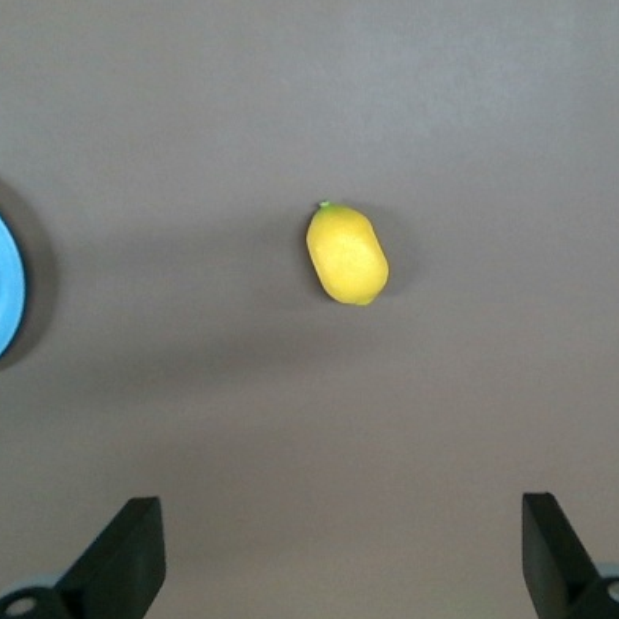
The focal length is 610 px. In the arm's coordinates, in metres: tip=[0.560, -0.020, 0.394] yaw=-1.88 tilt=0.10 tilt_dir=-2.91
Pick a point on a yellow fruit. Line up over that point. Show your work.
Yellow fruit: pixel (346, 255)
Going straight down, the gripper lands at: (345, 272)
Error right in the image ≈ 0.001 m
Error up in the image ≈ 0.014 m
Image right, in the arm's axes = (cos(yaw), sin(yaw)) = (cos(-1.88), sin(-1.88)) = (-0.304, -0.953)
Image up, in the arm's axes = (-sin(yaw), cos(yaw)) = (0.953, -0.304)
Move = error right * image right + error up * image up = 0.001 * (-0.304, -0.953) + 0.014 * (0.953, -0.304) = (0.013, -0.005) m
Target = tip + move = (0.560, -0.020) + (0.013, -0.005) = (0.573, -0.025) m
Distance to move = sqrt(0.013^2 + (-0.005)^2) = 0.014 m
Lined up before moving (within 0.02 m)? 0.014 < 0.02, so yes
